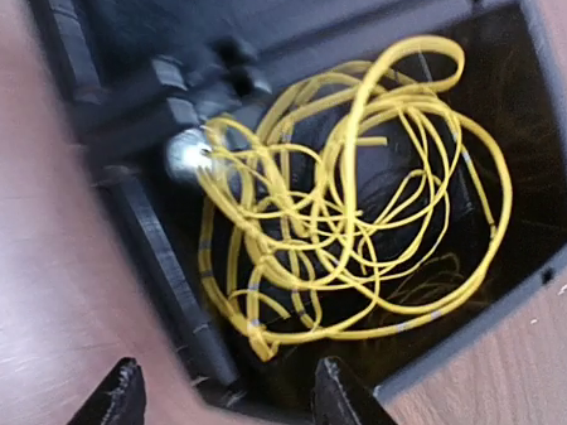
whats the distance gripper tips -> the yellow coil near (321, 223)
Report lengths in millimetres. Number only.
95
